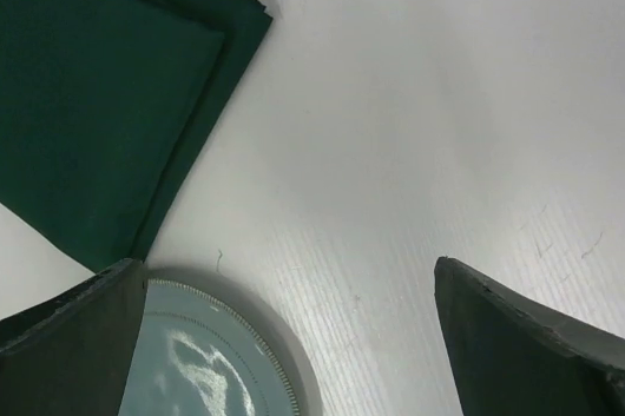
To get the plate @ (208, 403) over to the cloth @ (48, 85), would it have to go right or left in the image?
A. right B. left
B. left
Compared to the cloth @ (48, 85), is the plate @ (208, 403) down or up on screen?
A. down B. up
A. down
